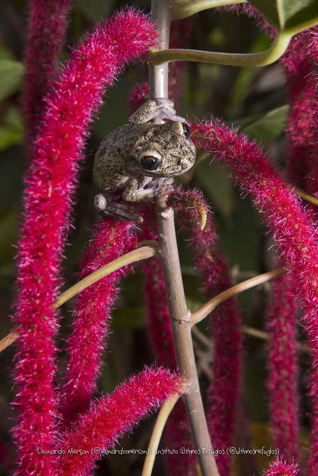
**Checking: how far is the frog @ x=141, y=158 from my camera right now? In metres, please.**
Roughly 0.277 m from the viewpoint.

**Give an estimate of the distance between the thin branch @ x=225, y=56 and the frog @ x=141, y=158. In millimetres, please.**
It comes to 48 mm.

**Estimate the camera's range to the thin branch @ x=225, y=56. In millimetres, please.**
About 260 mm from the camera.

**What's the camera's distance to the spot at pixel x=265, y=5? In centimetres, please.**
That's 24.9 cm.

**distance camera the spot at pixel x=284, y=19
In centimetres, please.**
The camera is 24.6 cm from the spot at pixel x=284, y=19.

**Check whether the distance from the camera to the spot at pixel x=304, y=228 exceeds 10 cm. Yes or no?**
Yes

